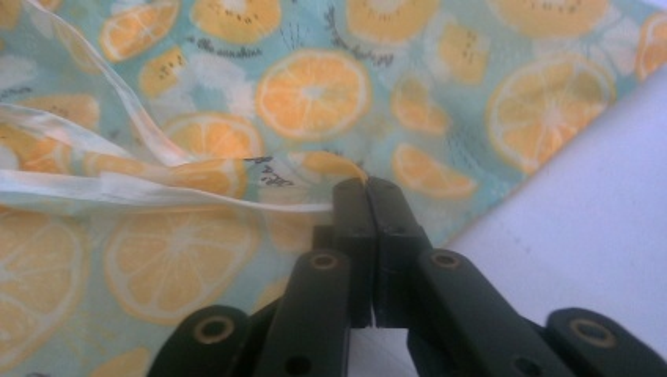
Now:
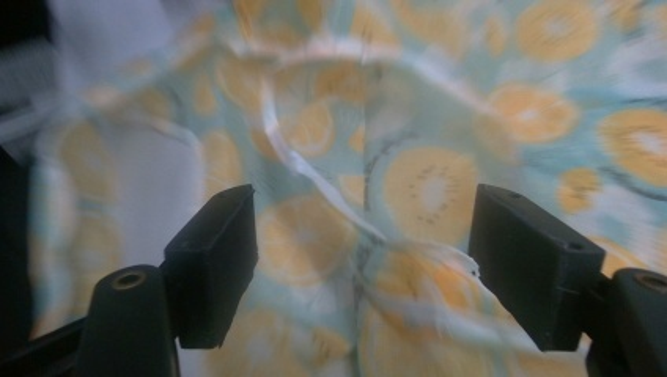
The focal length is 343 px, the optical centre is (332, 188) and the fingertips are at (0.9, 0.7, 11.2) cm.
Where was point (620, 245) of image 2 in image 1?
[222, 110]
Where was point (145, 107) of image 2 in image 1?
out of view
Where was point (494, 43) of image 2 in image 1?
out of view
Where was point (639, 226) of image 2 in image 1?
[235, 86]
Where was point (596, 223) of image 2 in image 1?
[191, 98]
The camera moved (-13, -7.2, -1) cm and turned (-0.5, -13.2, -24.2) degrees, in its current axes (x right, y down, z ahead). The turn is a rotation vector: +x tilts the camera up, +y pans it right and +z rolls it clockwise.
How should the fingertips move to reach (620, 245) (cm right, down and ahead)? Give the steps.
Same point in image 1: (222, 110)
Lens distortion: small
Without the rotation = (222, 110) rotated by (0.5, 13.2, 24.2) degrees = (342, 89)
Parallax in x = 342 - 620 = -278 px
Pixels from centre = 342 - 332 = 10 px
Depth = (focal length · move right - pixels from centre · move ahead) / parallax = (343 · (-13) - 10 · (-1)) / (-278) = (-4459 - (-10)) / (-278) = -4449 / (-278) = 16.0 cm
Right of the camera ≈ 13.6 cm
Down from the camera ≈ 2.7 cm
Offset = (right, down, depth) - fingertips = (13.6, 2.7, 16.0) - (0.9, 0.7, 11.2) = (12.7, 2.0, 4.8) cm
If I closed now, would that point be between the fingertips? no
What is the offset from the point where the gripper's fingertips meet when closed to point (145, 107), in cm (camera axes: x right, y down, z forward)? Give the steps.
Same point in image 1: out of view, so can't triangulate
Depth by eye ≈ 23.6 cm
Right of the camera = (x - centre x) · depth / focal length = (145 - 332) · 23.6 / 343 = -12.9 cm
Down from the camera = (y - centre y) · depth / focal length = (107 - 188) · 23.6 / 343 = -5.6 cm
Offset = (right, down, depth) - fingertips = (-12.9, -5.6, 23.6) - (0.9, 0.7, 11.2) = (-13.8, -6.3, 12.4) cm
If I closed now, would that point be between the fingertips? no
